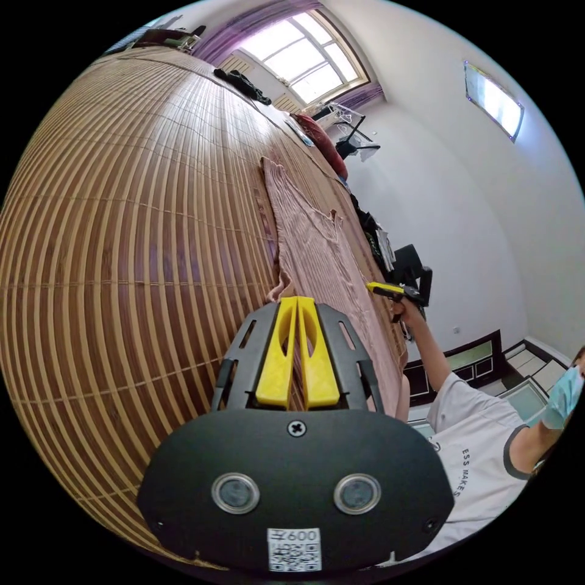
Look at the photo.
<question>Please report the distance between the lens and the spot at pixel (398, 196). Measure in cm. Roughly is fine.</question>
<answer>about 286 centimeters</answer>
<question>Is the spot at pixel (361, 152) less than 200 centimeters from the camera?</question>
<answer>no</answer>
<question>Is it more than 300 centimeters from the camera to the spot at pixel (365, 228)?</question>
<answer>no</answer>
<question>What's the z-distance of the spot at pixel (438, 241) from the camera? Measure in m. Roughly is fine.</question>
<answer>about 2.57 meters</answer>
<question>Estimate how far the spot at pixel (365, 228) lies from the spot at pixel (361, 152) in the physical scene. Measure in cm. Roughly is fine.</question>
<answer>about 285 centimeters</answer>
